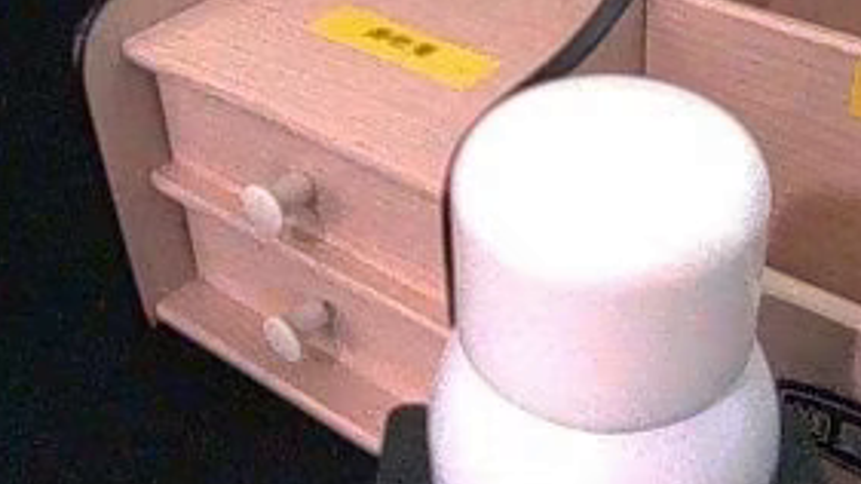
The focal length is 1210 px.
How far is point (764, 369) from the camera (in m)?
0.139
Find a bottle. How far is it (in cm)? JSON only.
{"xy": [605, 412], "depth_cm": 12.2}
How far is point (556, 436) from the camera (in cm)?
12.6
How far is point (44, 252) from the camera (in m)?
0.349
